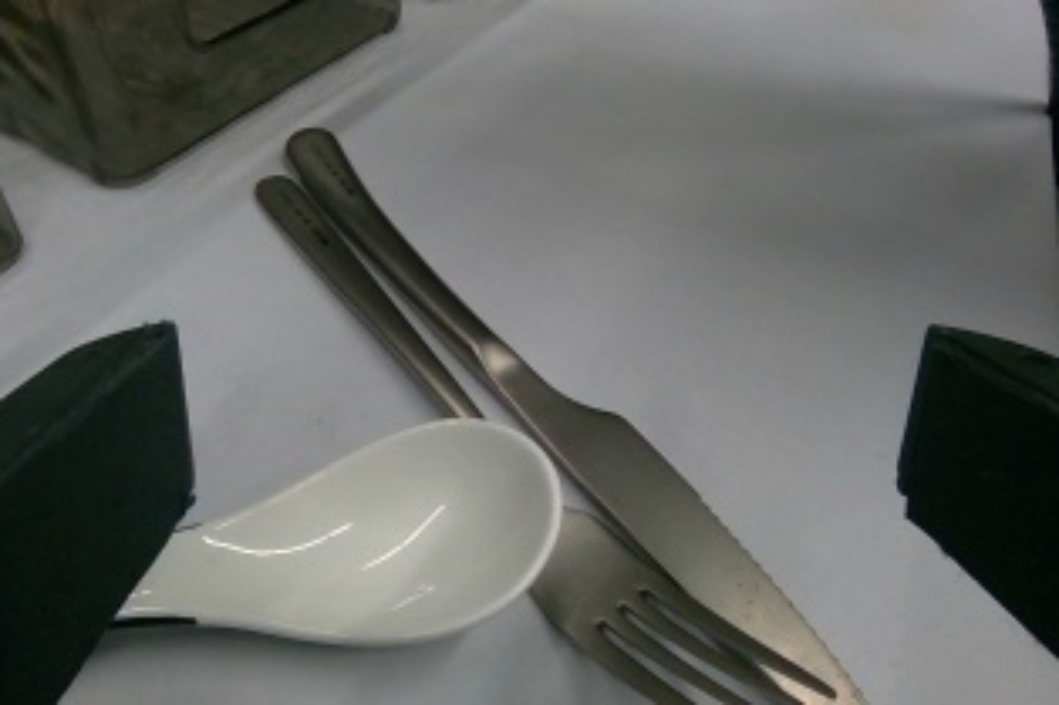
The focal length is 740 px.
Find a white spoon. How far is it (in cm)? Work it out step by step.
Position in the image: (396, 544)
Edge pixels: (216, 626), (555, 475)
Span in pixels = sqrt((555 - 216)^2 + (626 - 475)^2) = 371 px
Physical span ≈ 6.6 cm
Distance = focal length * physical span / span in pixels = 740 * 6.6 / 371 = 13.2 cm
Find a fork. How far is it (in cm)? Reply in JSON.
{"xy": [612, 598], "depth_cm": 14.5}
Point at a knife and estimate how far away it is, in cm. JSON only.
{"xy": [595, 443], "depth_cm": 17.1}
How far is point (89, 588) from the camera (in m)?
0.070
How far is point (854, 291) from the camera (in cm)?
22.5
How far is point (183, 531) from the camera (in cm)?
13.7
